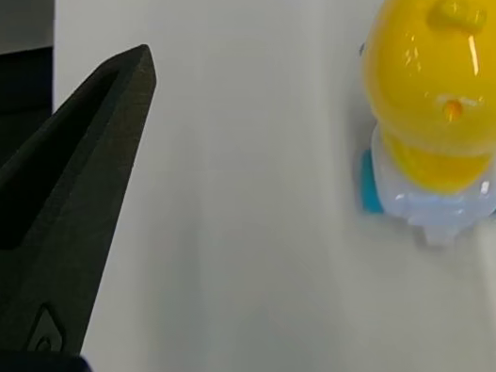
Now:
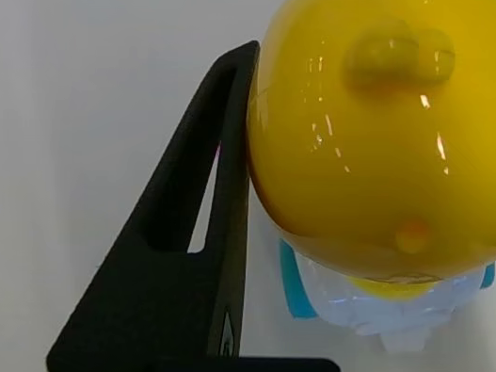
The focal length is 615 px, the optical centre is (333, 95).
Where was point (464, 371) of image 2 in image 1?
[477, 283]
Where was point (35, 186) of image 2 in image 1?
[190, 97]
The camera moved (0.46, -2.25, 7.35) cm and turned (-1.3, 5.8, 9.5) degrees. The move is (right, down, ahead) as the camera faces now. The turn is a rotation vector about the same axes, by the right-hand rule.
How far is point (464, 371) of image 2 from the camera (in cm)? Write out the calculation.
Match in image 1: (477, 283)
Lens distortion: small
Corrected for the turn = (477, 283) rotated by (1.3, -5.8, -9.5) degrees = (439, 244)
Parallax in y = 244 − 371 = -127 px
Pixels from centre = 244 − 95 = 149 px
Depth = (focal length × move down − pixels from centre × move ahead) ÷ parallax = (615 × (-2.25) − 149 × 7.35) ÷ (-127) = (-1383.75 − 1095.15) ÷ (-127) = -2478.9 ÷ (-127) = 19.5 cm
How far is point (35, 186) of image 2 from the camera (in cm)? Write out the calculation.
Match in image 1: (190, 97)
Lens distortion: small
Corrected for the turn = (190, 97) rotated by (1.3, -5.8, -9.5) degrees = (124, 112)
Parallax in x = 124 − 35 = 89 px
Pixels from centre = 124 − 333 = -209 px
Depth = (focal length × move right − pixels from centre × move ahead) ÷ parallax = (615 × 0.46 − (-209) × 7.35) ÷ 89 = (282.9 − (-1536.15)) ÷ 89 = 1819.05 ÷ 89 = 20.4 cm
